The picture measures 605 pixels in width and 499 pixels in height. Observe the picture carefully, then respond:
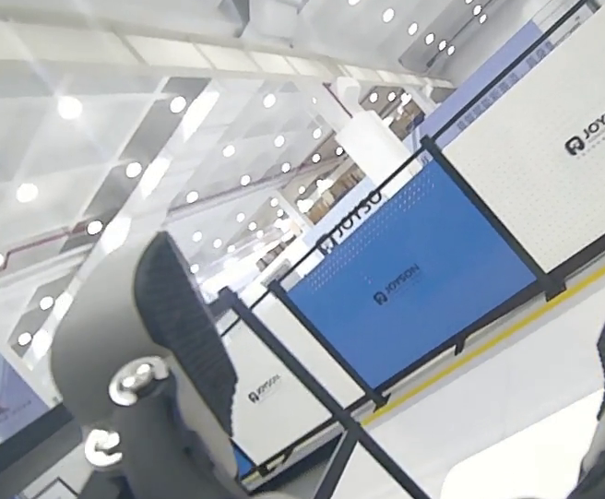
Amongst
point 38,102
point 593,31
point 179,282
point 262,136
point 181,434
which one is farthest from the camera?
point 262,136

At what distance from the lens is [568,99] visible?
2018mm

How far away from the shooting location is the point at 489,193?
2.361 metres

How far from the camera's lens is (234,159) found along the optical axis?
5.801 metres

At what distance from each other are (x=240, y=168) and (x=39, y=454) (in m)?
5.456

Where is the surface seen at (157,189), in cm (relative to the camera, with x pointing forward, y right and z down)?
(574.5, -173.1, -72.5)

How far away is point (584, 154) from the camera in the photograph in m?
2.065

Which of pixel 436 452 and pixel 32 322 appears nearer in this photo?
pixel 436 452

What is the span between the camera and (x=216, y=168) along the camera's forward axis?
19.188 ft

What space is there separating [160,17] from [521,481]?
572.2 centimetres

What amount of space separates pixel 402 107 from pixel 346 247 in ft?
10.422

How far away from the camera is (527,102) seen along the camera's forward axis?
83.50 inches

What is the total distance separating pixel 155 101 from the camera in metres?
5.444

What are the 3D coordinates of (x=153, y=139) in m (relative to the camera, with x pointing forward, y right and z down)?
(5.618, -1.741, -1.300)

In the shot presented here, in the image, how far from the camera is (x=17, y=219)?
5524 mm

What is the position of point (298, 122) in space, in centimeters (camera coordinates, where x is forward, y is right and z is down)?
(559.0, -5.0, -158.4)

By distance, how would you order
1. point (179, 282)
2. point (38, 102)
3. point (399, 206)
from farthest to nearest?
1. point (38, 102)
2. point (399, 206)
3. point (179, 282)

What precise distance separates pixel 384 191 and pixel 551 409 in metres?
1.722

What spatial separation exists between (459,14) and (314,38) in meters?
1.968

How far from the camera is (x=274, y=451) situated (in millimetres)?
3683

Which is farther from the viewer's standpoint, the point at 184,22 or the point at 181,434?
the point at 184,22

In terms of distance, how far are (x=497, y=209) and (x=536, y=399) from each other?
1114 mm

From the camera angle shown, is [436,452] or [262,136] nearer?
[436,452]
